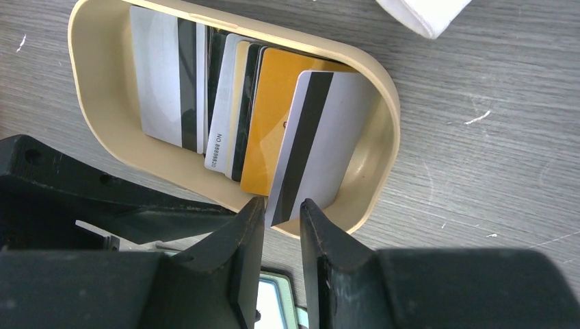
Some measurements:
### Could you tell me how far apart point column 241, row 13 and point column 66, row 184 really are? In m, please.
0.125 m

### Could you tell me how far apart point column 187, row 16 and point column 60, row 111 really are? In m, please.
0.207 m

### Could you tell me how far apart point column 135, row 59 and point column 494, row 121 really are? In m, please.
0.207 m

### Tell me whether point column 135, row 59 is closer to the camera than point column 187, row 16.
no

